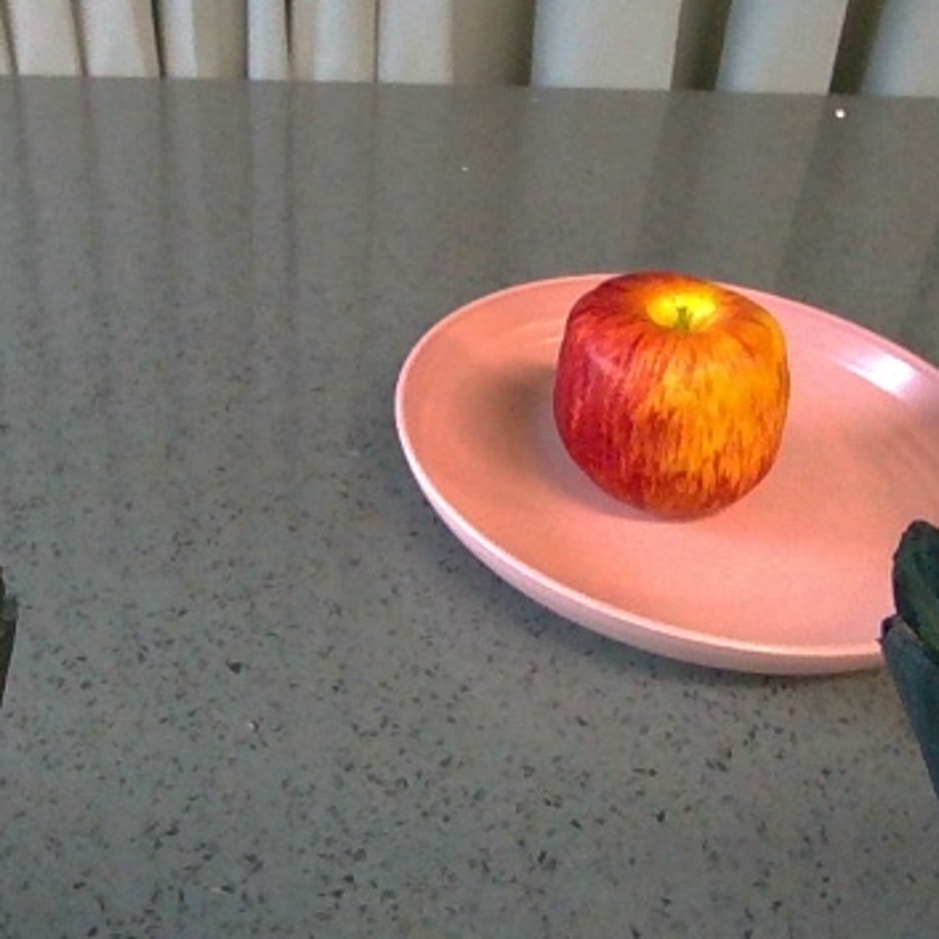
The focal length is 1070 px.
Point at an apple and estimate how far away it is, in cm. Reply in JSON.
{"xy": [674, 395], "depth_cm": 29.6}
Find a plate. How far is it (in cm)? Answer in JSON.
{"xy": [815, 554], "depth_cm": 31.9}
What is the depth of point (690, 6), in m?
0.72
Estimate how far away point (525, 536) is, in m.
0.32
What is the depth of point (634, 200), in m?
0.57
